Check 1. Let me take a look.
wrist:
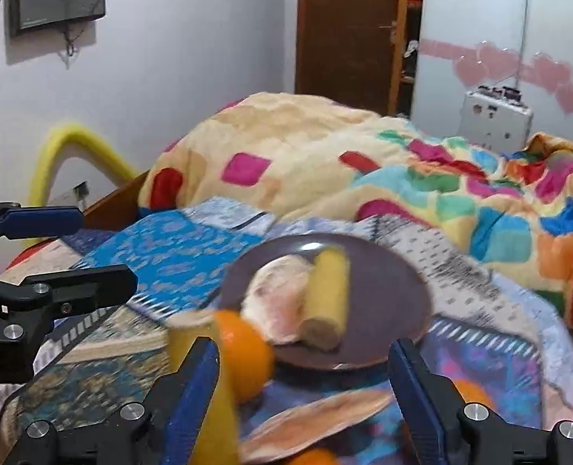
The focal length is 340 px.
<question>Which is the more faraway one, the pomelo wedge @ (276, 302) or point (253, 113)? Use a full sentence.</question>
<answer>Of the two, the pomelo wedge @ (276, 302) and point (253, 113), the farther is point (253, 113).</answer>
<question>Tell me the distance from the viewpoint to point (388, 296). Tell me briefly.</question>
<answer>Looking through the camera, point (388, 296) is about 0.312 m away.</answer>
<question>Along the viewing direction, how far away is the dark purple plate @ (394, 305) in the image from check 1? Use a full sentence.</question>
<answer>Looking through the camera, the dark purple plate @ (394, 305) in the image from check 1 is about 0.298 m away.</answer>
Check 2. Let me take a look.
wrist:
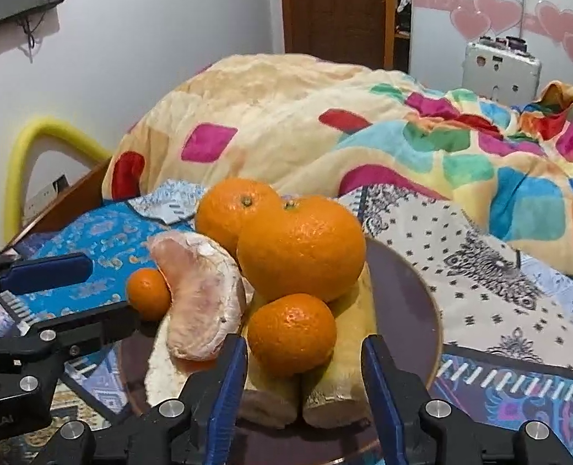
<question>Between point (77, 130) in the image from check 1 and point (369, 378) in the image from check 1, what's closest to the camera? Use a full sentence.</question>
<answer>When point (77, 130) in the image from check 1 and point (369, 378) in the image from check 1 are compared by distance to the camera, the closer is point (369, 378) in the image from check 1.</answer>
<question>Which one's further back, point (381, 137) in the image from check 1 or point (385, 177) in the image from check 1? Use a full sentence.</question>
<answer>When point (381, 137) in the image from check 1 and point (385, 177) in the image from check 1 are compared by camera distance, the farther is point (381, 137) in the image from check 1.</answer>
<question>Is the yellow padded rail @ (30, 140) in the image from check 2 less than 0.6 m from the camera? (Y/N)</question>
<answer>N.</answer>
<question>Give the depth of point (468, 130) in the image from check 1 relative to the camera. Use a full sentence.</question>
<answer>Along the camera's viewing axis, point (468, 130) in the image from check 1 is 1.497 m out.</answer>
